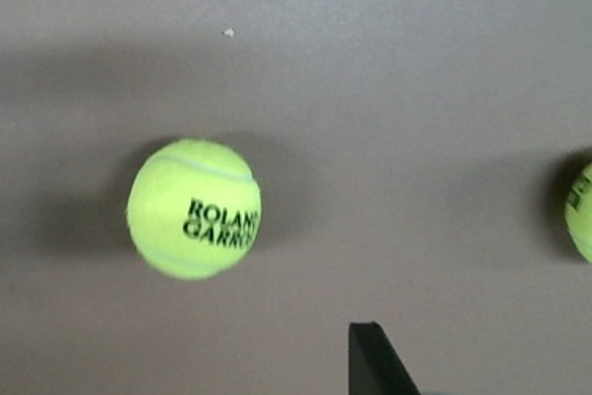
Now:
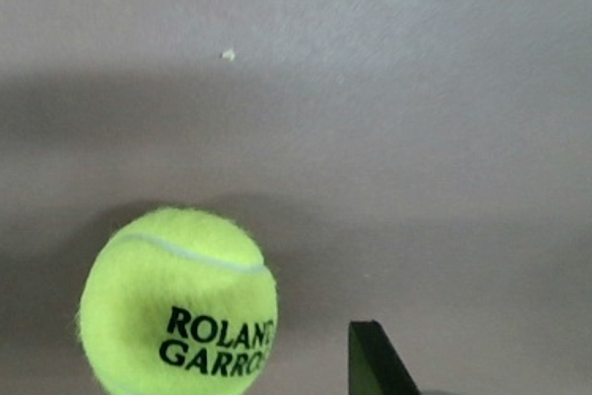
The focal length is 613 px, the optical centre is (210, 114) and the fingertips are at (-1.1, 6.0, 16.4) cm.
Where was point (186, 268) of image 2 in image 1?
[199, 176]
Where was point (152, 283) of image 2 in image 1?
[177, 186]
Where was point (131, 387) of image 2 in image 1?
[164, 252]
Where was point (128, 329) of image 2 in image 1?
[161, 214]
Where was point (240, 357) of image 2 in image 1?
[235, 235]
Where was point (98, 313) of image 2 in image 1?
[141, 205]
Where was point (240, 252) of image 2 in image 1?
[236, 167]
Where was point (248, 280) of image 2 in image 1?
[241, 187]
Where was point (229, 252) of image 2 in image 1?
[228, 167]
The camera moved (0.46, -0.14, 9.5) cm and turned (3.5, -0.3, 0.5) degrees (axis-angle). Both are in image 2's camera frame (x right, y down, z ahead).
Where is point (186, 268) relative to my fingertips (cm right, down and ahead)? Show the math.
Same point in image 1: (199, 176)
Lens distortion: small
With the camera's turn undone = (199, 176) rotated by (-3.5, 0.3, -0.5) degrees = (203, 214)
Disparity in y = 214 − 268 = -54 px
Pixels from centre = 214 − 114 = 100 px
Depth = (focal length × move down − pixels from centre × move ahead) ÷ disparity = (613 × (-0.14) − 100 × 9.5) ÷ (-54) = (-85.82 − 950) ÷ (-54) = -1035.82 ÷ (-54) = 19.2 cm
Right of the camera = (x − centre x) × depth ÷ focal length = (186 − 210) × 19.2 ÷ 613 = -0.8 cm
Down from the camera = (y − centre y) × depth ÷ focal length = (268 − 114) × 19.2 ÷ 613 = 4.8 cm
Offset = (right, down, depth) − fingertips = (-0.8, 4.8, 19.2) − (-1.1, 6.0, 16.4) = (0.3, -1.2, 2.8) cm
If I closed now, would that point be between the fingertips? no
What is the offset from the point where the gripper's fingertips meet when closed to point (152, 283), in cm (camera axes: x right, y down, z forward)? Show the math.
Same point in image 1: (177, 186)
Lens distortion: small
With the camera's turn undone = (177, 186) rotated by (-3.5, 0.3, -0.5) degrees = (181, 225)
Disparity in y = 225 − 283 = -58 px
Pixels from centre = 225 − 114 = 111 px
Depth = (focal length × move down − pixels from centre × move ahead) ÷ disparity = (613 × (-0.14) − 111 × 9.5) ÷ (-58) = (-85.82 − 1054.5) ÷ (-58) = -1140.32 ÷ (-58) = 19.7 cm
Right of the camera = (x − centre x) × depth ÷ focal length = (152 − 210) × 19.7 ÷ 613 = -1.9 cm
Down from the camera = (y − centre y) × depth ÷ focal length = (283 − 114) × 19.7 ÷ 613 = 5.4 cm
Offset = (right, down, depth) − fingertips = (-1.9, 5.4, 19.7) − (-1.1, 6.0, 16.4) = (-0.8, -0.6, 3.3) cm
If I closed now, would that point be between the fingertips? no
